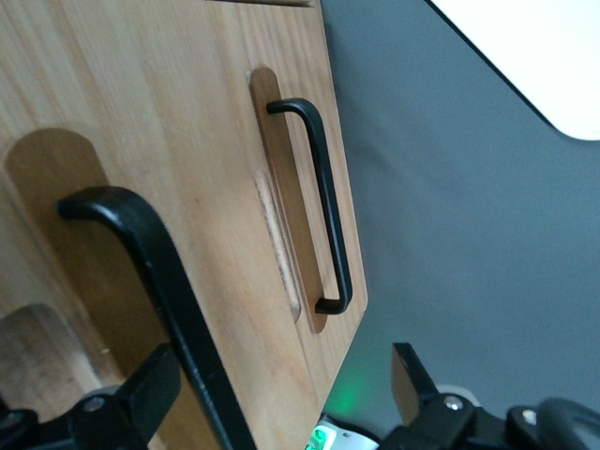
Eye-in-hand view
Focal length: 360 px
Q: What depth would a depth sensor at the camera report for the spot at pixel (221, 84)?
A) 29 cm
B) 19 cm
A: B) 19 cm
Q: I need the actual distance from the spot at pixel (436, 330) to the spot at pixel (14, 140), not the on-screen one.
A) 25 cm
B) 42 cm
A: B) 42 cm
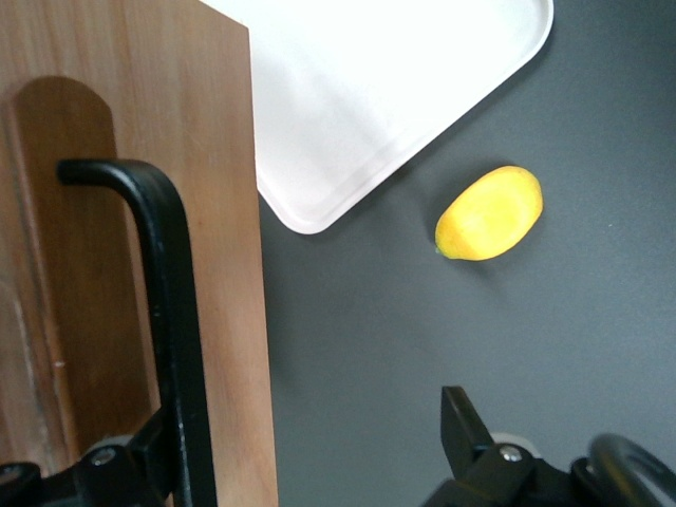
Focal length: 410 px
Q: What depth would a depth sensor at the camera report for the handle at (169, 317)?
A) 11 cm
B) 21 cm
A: A) 11 cm
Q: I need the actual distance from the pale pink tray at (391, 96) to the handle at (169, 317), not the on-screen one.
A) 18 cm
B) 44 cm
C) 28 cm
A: C) 28 cm
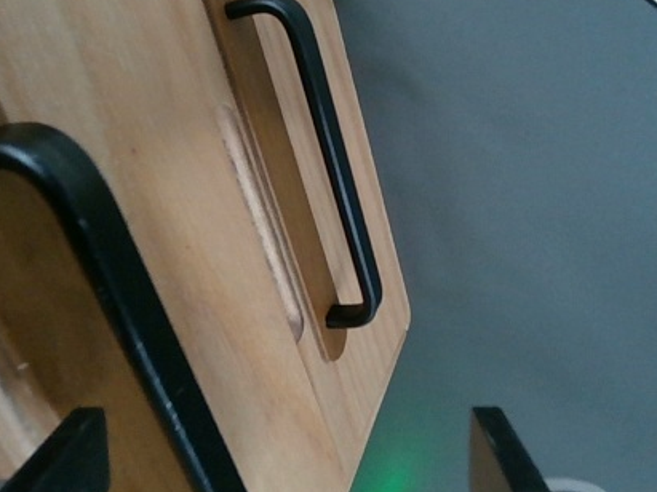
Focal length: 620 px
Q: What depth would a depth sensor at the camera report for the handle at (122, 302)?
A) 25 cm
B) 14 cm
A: B) 14 cm
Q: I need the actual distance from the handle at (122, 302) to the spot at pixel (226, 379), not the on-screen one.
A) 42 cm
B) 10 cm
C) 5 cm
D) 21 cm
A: B) 10 cm
